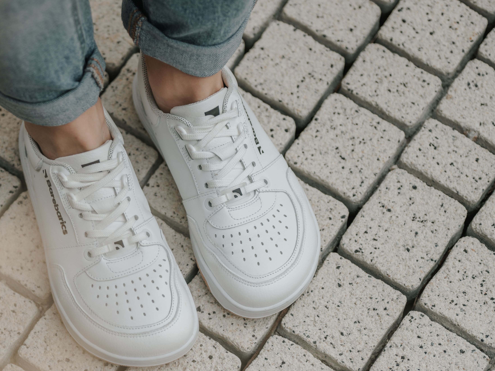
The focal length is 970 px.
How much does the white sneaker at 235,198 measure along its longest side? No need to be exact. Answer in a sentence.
In the real world, the longest dimension of the white sneaker at 235,198 is about 28 cm.

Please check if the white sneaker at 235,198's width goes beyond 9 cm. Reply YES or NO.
YES

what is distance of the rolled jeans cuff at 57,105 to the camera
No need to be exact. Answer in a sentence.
The distance from the camera to the rolled jeans cuff at 57,105 is 80 cm.

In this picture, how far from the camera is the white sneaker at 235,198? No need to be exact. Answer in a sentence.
The depth of the white sneaker at 235,198 is 94 cm.

